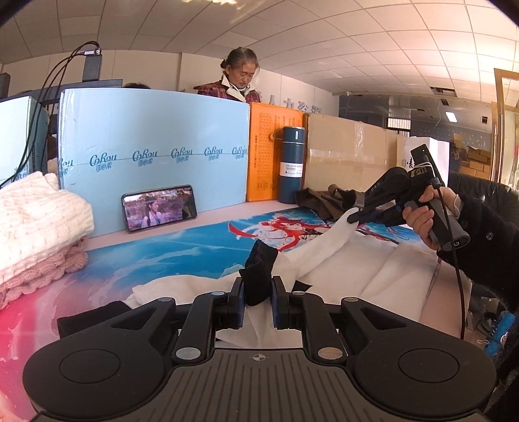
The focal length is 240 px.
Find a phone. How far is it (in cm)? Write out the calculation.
Location: (159, 206)
Opposite edges: (156, 189), (161, 225)
Size in pixels = sqrt((161 - 156)^2 + (225 - 189)^2) = 36 px
Real size: about 6.9 cm
Depth = focal length * real size / size in pixels = 240 * 6.9 / 36 = 46.0 cm
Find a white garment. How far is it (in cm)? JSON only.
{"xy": [328, 263], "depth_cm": 32.0}
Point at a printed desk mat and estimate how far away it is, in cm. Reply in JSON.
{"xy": [182, 256], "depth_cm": 31.9}
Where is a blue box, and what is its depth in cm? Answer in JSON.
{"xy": [152, 155], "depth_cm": 41.6}
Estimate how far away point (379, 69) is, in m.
3.51
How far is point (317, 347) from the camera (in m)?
0.06
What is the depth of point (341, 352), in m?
0.06
